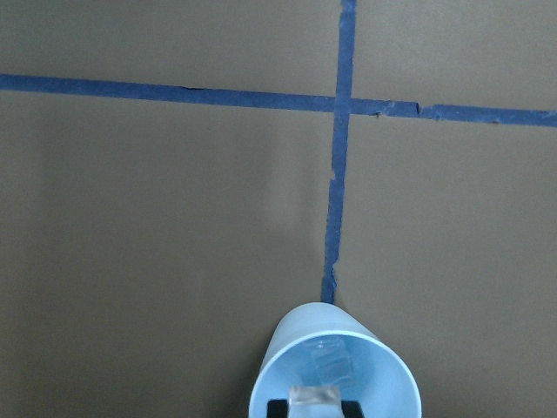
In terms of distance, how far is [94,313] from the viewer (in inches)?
10.17

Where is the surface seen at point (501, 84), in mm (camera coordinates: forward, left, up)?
(255, -141, 78)

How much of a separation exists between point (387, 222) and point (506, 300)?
3.69 inches

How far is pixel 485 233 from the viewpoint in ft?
0.851

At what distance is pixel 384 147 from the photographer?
0.839 ft

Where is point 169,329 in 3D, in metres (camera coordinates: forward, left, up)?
(0.260, 0.071, -0.079)

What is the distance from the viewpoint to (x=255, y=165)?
0.837 feet

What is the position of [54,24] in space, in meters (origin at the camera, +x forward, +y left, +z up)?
(0.249, 0.140, 0.114)

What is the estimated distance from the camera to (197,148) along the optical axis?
25.4cm

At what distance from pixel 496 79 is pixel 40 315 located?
32.8cm

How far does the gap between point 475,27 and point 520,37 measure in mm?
29

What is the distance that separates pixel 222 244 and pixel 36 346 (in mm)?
137

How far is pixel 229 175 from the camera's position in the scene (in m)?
0.255

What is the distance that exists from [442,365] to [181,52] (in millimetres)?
261

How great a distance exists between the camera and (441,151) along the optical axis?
25.6 cm

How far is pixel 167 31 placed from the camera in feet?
0.821

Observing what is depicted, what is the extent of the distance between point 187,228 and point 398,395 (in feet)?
0.503

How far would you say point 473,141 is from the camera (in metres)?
0.256
